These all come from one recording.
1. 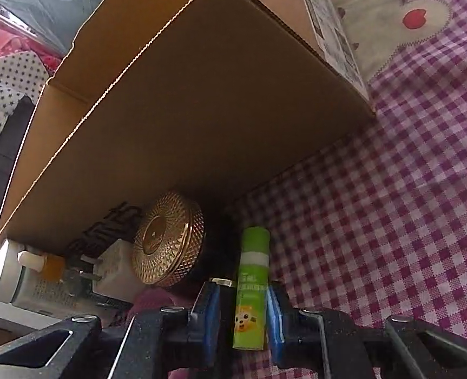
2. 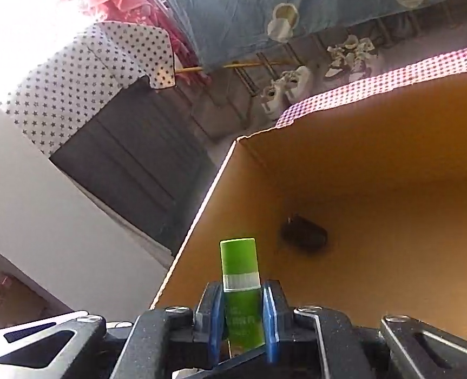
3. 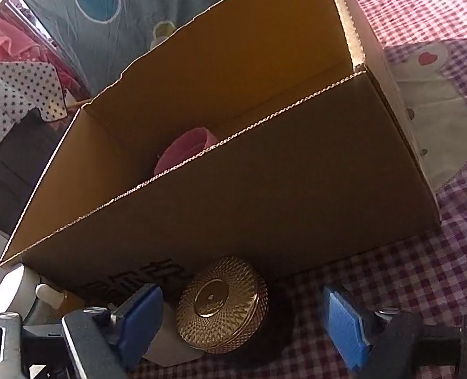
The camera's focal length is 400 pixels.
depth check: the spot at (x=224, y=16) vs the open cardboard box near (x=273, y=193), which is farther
spot at (x=224, y=16)

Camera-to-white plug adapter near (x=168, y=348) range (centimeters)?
23.7

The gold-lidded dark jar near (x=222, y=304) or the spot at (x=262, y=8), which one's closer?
gold-lidded dark jar near (x=222, y=304)

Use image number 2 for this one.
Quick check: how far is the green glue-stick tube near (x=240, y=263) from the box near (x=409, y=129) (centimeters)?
24.2

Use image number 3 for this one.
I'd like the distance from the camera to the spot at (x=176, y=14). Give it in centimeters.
153.4

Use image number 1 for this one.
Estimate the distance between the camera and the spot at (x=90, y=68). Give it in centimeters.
40.3

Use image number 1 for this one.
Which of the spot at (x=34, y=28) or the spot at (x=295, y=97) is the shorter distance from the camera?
spot at (x=295, y=97)

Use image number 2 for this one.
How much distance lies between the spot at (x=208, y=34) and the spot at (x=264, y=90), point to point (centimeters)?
35.7

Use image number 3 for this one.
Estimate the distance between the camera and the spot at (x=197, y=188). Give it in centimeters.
18.7

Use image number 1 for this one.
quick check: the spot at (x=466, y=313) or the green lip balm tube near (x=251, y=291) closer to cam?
spot at (x=466, y=313)

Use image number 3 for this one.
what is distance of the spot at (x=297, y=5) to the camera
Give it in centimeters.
31.1

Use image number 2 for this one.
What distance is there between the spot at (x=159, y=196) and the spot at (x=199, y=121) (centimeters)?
68.2

